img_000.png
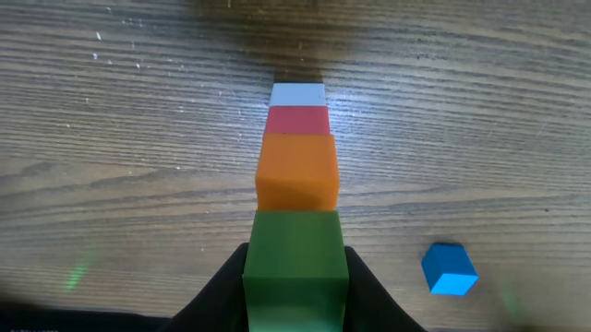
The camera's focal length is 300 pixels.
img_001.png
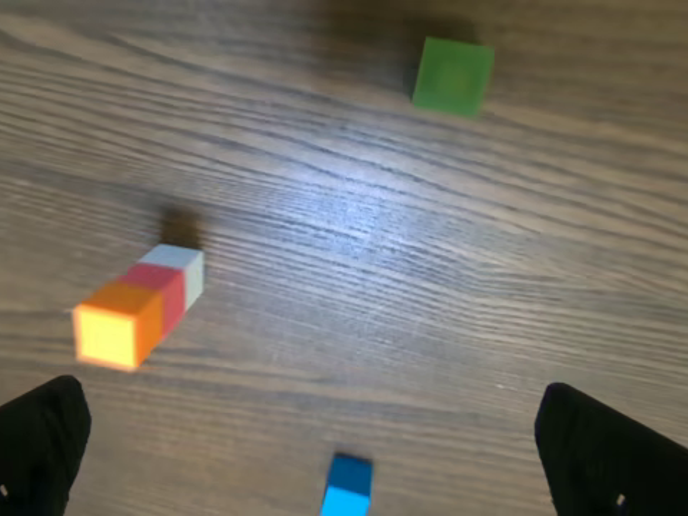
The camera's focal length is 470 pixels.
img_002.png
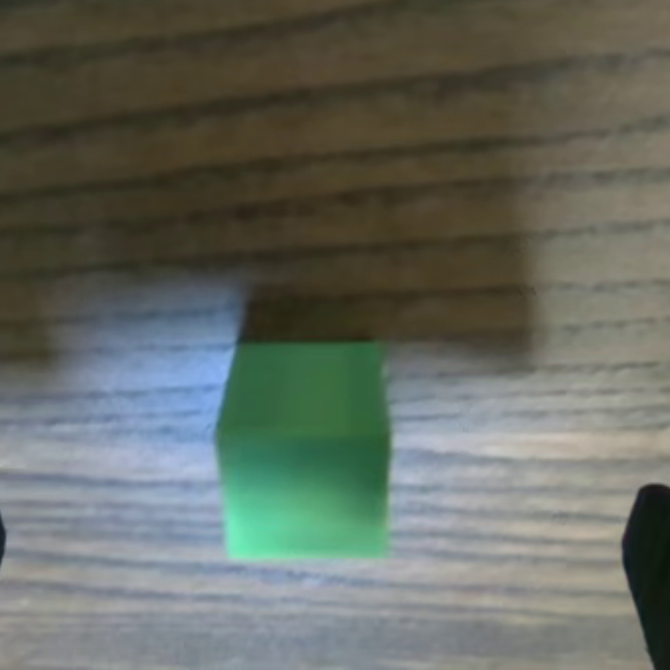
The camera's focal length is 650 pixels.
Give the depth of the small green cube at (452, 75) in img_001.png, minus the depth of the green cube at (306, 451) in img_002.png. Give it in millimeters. 92 mm
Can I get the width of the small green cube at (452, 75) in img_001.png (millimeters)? roughly 28 mm
